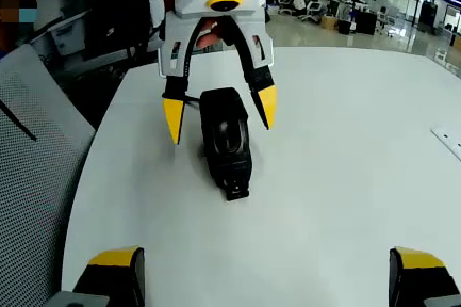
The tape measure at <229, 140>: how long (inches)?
4.4

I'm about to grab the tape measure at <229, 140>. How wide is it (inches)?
1.9

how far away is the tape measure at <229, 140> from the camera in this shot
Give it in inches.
8.4

